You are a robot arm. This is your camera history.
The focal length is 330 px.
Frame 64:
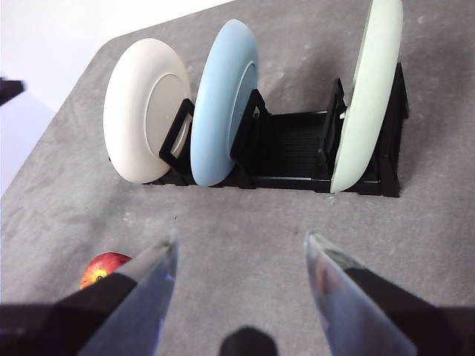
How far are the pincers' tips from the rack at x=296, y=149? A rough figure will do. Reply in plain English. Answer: The fingertips are 13 in from the rack at x=296, y=149.
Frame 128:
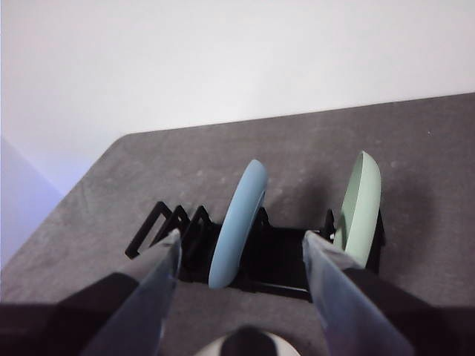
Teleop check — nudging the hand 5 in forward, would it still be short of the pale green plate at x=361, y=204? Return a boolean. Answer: True
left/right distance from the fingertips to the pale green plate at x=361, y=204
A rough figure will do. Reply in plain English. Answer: It's 5 in right.
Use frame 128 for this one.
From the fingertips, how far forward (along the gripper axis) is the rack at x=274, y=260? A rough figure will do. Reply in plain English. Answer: 13 in.
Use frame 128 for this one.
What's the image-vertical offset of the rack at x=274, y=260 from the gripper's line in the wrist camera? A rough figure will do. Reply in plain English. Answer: 10 in down.
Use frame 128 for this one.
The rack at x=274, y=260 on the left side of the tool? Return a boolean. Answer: False
